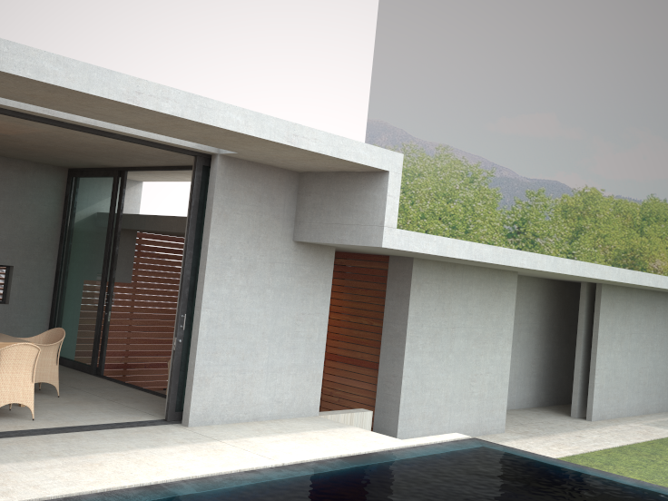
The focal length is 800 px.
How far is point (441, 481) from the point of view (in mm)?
8406

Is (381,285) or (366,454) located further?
(381,285)

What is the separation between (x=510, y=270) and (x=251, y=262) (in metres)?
5.99

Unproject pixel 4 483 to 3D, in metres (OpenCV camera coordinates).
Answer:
(-2.71, 1.91, 6.54)

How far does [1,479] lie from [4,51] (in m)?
3.51

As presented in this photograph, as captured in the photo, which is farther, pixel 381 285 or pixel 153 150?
pixel 381 285

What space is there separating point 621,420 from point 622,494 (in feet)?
34.2

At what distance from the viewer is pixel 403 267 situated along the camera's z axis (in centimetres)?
1280

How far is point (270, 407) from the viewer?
1052cm

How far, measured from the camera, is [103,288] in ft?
40.4

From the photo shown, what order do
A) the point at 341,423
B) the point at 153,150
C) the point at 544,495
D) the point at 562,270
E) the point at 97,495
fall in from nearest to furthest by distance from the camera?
the point at 97,495
the point at 544,495
the point at 153,150
the point at 341,423
the point at 562,270

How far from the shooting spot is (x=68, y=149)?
1061 cm

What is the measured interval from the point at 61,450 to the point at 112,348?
7.11 m

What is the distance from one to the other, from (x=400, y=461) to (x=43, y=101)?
5.37 m

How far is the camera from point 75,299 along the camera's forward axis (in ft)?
42.1

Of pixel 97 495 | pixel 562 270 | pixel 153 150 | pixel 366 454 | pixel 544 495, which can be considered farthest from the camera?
pixel 562 270

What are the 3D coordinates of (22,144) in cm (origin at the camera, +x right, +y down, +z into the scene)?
(-423, -143, 1061)

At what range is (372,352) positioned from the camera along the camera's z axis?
13.4 meters

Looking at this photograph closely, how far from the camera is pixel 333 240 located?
10.2 metres

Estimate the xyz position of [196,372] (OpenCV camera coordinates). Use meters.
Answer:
(-1.64, 1.45, 9.54)

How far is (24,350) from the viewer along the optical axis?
861 centimetres

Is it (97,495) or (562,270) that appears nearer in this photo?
(97,495)

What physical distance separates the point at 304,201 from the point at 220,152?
4.88 feet
